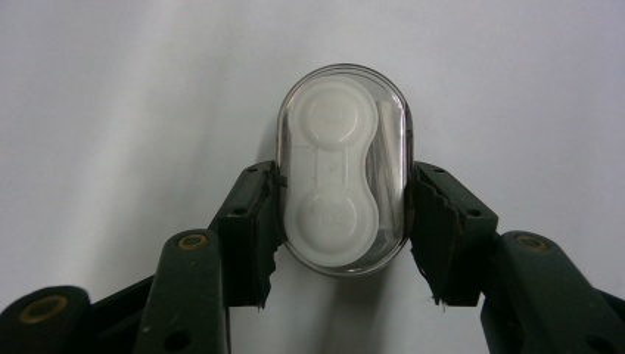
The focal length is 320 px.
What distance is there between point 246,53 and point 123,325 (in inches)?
4.11

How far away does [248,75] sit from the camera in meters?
0.128

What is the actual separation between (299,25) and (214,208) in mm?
81

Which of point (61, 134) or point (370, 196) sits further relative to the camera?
point (61, 134)

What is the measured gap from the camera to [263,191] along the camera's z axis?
0.085m

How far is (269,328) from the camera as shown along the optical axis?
11.6 centimetres

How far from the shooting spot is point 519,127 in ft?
0.404

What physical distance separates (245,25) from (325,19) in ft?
0.107

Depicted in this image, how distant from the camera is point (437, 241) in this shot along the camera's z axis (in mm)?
77

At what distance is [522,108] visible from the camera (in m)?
0.124

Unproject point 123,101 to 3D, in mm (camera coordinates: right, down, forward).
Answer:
(-76, -31, 128)

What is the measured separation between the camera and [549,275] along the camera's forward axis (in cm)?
5.8

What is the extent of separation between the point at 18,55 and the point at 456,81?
0.178 m

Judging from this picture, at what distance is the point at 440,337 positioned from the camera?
114mm

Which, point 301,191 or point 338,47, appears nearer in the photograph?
point 301,191

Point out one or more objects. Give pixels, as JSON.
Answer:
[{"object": "clear oval case", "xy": [342, 170]}]

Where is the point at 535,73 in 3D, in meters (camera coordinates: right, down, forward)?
(0.088, -0.041, 0.126)
